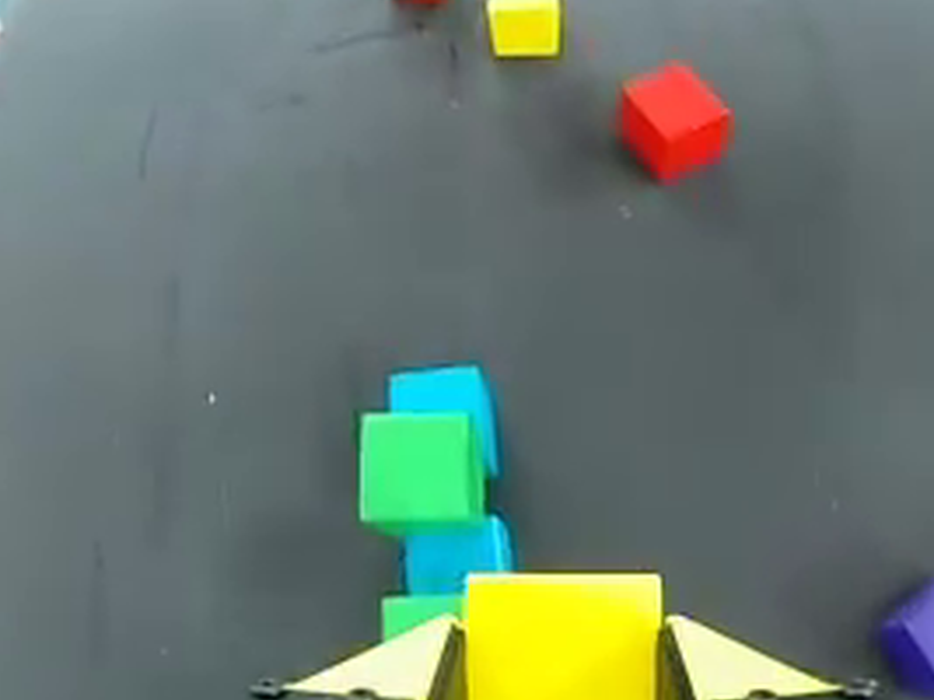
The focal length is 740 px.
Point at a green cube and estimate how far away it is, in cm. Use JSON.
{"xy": [421, 456], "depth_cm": 19.6}
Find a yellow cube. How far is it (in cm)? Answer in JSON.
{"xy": [561, 645], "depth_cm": 10.8}
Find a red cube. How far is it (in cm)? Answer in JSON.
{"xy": [676, 124], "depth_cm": 27.1}
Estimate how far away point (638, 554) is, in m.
0.241
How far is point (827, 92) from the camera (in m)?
0.314
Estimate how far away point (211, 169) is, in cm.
31.4
